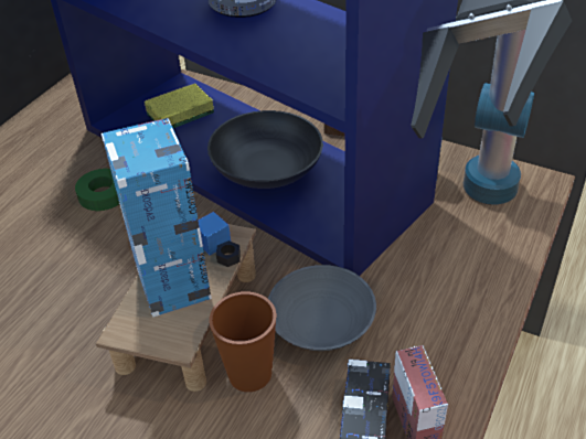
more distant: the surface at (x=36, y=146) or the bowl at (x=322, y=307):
the surface at (x=36, y=146)
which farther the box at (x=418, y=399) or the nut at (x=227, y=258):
the nut
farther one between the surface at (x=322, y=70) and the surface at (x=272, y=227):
the surface at (x=272, y=227)
